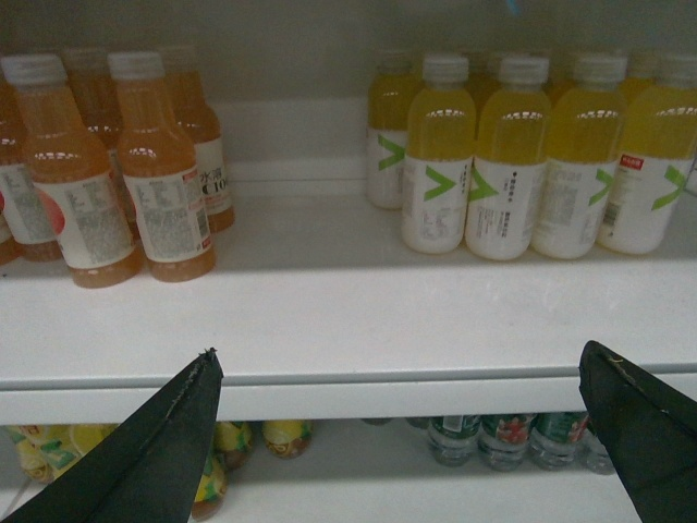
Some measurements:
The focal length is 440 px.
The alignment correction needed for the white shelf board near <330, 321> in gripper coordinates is 32 mm left and 164 mm down.
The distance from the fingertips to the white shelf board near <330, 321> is 289 mm.
